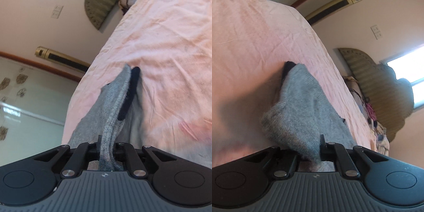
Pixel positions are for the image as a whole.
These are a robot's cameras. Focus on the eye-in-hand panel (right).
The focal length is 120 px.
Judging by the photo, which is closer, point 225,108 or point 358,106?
point 225,108

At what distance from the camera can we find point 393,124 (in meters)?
1.890

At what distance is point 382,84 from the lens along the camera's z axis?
4.941ft

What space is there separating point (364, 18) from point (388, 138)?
7.205 feet

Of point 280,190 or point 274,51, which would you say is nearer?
point 280,190

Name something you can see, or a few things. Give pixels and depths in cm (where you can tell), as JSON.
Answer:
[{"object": "small grey knitted garment", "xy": [300, 104]}, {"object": "bright window", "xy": [416, 73]}, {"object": "pink bed sheet", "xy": [236, 49], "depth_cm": 15.5}, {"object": "padded headboard", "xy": [375, 78], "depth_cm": 147.8}]

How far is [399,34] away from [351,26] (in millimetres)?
637

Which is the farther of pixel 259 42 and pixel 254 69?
pixel 259 42

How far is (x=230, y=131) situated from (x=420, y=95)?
2.364m

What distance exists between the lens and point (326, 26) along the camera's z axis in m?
1.188

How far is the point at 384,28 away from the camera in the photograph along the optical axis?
3.547 ft

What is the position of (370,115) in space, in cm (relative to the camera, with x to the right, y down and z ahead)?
(72.2, 12.4, 155.1)

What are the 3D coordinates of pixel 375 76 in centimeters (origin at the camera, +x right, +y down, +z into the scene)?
(76.4, -39.6, 145.5)

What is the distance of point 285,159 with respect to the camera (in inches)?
2.85

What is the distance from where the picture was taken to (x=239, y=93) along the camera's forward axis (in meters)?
0.145

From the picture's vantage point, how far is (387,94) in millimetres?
1574

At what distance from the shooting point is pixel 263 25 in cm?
23.3

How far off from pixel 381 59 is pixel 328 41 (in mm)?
716
